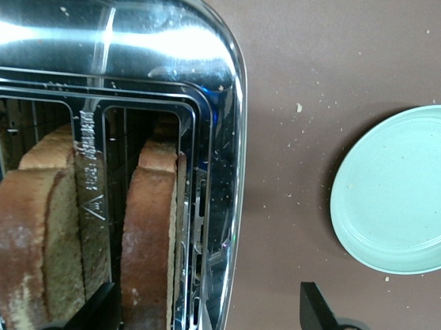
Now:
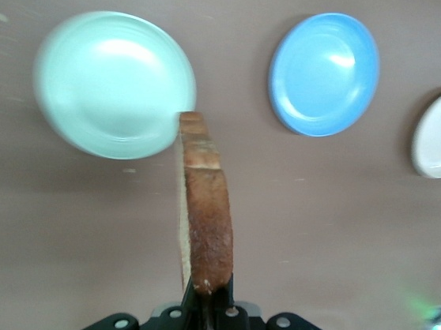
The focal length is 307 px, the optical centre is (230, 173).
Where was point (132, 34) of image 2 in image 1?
[425, 121]
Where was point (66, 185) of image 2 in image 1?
[286, 285]
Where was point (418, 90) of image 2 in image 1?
out of view
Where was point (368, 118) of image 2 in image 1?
out of view
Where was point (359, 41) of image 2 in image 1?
out of view
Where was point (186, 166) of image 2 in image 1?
moved
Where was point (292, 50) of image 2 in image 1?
out of view
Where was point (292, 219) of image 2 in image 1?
out of view
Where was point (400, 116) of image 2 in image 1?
out of view
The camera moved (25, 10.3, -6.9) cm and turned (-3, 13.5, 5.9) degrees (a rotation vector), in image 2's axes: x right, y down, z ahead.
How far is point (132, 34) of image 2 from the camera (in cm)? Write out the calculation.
Same point in image 1: (425, 121)
Lens distortion: small
Corrected for the turn = (425, 121) rotated by (3, -13.5, -5.9) degrees = (331, 96)
Shift in x = 331 - 132 = 199 px
Pixels from centre = 331 - 230 = 101 px
Depth = (focal length * move right - pixels from centre * move ahead) / shift = (307 * 25 - 101 * (-6.9)) / 199 = (7675 - (-696.9)) / 199 = 8371.9 / 199 = 42.1 cm
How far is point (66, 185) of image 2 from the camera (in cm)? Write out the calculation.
Same point in image 1: (286, 285)
Lens distortion: small
Corrected for the turn = (286, 285) rotated by (3, -13.5, -5.9) degrees = (223, 263)
Shift in x = 223 - 66 = 157 px
Pixels from centre = 223 - 230 = -7 px
Depth = (focal length * move right - pixels from centre * move ahead) / shift = (307 * 25 - (-7) * (-6.9)) / 157 = (7675 - 48.3) / 157 = 7626.7 / 157 = 48.6 cm
